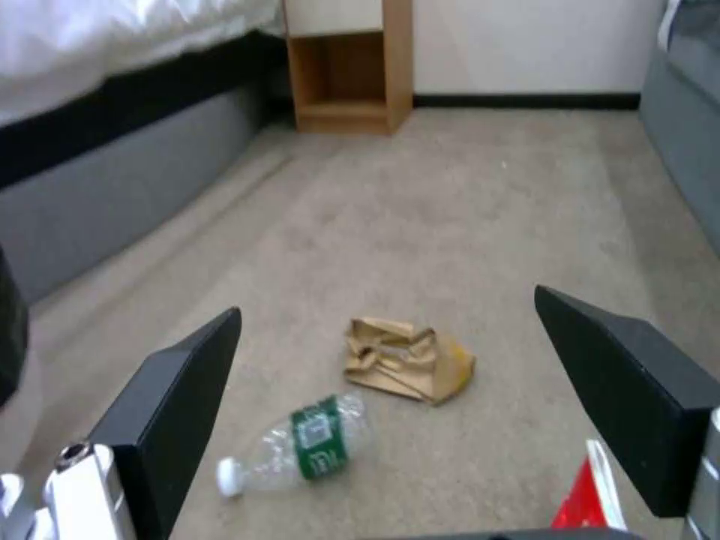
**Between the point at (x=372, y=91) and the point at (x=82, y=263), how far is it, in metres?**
Approx. 1.156 metres.

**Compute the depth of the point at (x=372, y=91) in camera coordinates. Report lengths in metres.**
Approx. 1.578 metres.

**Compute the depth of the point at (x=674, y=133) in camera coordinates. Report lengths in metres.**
Approx. 0.876 metres.

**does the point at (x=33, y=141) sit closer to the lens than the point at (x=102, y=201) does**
Yes.

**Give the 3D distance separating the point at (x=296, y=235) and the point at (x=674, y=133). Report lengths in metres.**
Approx. 0.922 metres.

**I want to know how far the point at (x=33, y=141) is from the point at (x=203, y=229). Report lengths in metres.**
Approx. 0.350 metres.

